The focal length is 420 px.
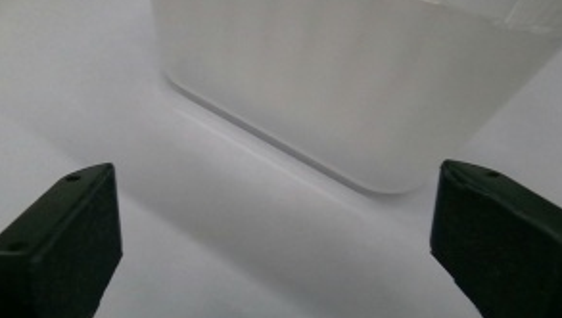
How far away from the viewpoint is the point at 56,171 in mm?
158

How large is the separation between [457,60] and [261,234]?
91mm

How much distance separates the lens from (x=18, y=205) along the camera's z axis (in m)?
0.146

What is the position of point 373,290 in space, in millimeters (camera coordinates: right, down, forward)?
(34, 49, 159)

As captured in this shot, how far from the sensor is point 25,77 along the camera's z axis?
18.2 cm

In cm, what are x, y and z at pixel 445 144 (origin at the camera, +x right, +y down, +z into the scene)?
(5.6, -0.5, 14.8)

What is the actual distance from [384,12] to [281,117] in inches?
2.61

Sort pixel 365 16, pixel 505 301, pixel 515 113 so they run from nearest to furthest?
1. pixel 505 301
2. pixel 365 16
3. pixel 515 113

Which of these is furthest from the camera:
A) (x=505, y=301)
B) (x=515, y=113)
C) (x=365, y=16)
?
(x=515, y=113)

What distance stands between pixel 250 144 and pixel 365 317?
0.084 meters

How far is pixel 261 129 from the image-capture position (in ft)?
0.595

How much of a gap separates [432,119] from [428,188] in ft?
0.216

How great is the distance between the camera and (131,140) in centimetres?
17.5

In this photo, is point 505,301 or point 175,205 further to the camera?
point 175,205

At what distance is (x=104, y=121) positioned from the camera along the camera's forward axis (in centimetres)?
17.8

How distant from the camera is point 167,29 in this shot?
164 millimetres

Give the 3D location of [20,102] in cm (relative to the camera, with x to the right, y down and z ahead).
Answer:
(-11.6, -2.5, 17.4)

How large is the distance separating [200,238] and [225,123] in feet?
0.192

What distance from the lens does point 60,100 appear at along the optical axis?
0.179 m

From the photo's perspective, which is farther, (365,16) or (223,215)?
(223,215)

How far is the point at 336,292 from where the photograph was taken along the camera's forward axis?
15.6 cm

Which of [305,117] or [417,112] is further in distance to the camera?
[305,117]

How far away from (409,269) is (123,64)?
0.524 feet
